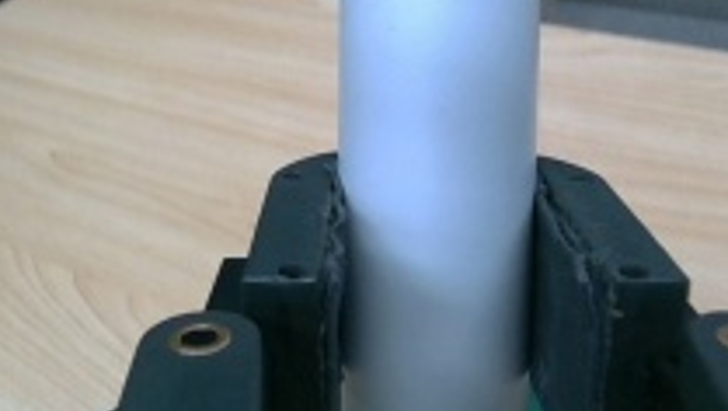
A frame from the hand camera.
what's the real distance the spot at pixel [33, 245] to the spot at pixel [579, 189]
A. 17 centimetres B. 28 centimetres
=> B
The spot at pixel [423, 113] to the spot at pixel [99, 60], how far?
A. 79 centimetres B. 38 centimetres
=> B
Are the camera and the spot at pixel [423, 113] separated by more than 15 centimetres?
A. No B. Yes
=> A
Need the farther of the spot at pixel [217, 8] and the spot at pixel [579, 189] from the camera.
A. the spot at pixel [217, 8] B. the spot at pixel [579, 189]
=> A
Find the depth of the spot at pixel [440, 161].
A. 18 centimetres B. 78 centimetres C. 38 centimetres D. 9 centimetres
=> D
Is the spot at pixel [33, 245] less than 20 centimetres from the camera?
A. Yes B. No
=> B
